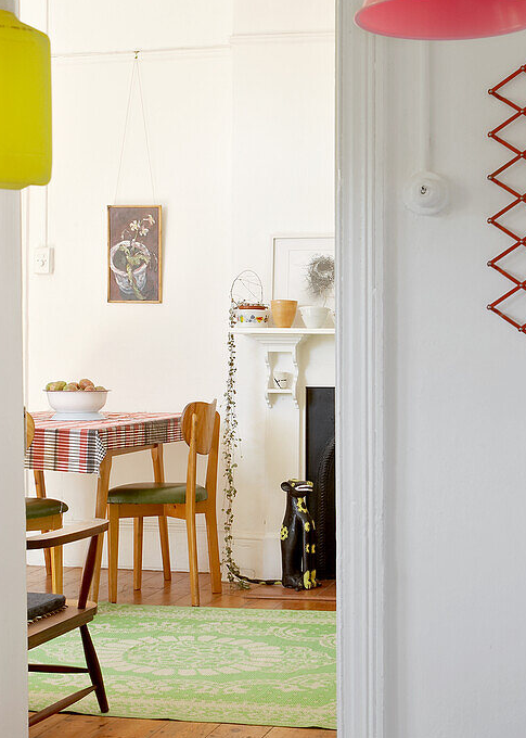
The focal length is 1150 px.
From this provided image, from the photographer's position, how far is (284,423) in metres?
6.63

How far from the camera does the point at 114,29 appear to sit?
22.9 ft

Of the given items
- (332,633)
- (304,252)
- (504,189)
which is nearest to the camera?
(504,189)

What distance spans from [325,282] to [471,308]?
12.7 ft

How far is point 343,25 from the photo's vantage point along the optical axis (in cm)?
282

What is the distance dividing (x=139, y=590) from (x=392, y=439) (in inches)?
149

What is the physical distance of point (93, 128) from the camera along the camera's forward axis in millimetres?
7015

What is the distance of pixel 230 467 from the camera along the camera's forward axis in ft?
21.9

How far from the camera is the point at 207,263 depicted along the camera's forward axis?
6.83m

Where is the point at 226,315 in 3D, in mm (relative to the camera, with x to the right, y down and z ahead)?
(-217, -316, 6792)

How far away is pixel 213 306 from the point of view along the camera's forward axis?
22.4 ft

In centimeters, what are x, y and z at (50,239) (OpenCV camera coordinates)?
(-130, -79, 708)

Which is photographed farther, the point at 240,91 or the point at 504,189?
the point at 240,91

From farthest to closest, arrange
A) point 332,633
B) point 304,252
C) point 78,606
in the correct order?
point 304,252 > point 332,633 > point 78,606

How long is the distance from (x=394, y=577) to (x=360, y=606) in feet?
0.35

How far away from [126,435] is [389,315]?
337cm

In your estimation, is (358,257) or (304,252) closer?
(358,257)

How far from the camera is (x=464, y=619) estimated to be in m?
2.76

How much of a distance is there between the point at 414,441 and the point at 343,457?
18 centimetres

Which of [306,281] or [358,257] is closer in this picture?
[358,257]

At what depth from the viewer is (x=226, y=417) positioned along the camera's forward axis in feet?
21.9

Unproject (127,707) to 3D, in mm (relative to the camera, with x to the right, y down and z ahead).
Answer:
(-489, 1219, 4134)

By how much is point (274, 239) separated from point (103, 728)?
3466 millimetres
